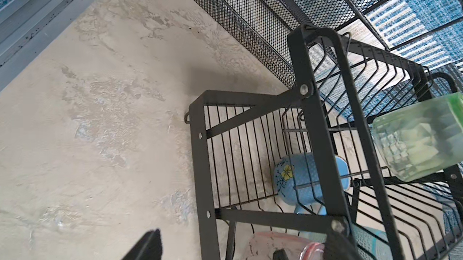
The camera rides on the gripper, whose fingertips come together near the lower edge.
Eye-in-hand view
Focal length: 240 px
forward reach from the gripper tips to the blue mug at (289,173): 10 in
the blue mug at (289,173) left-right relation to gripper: right
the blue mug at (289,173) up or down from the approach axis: down
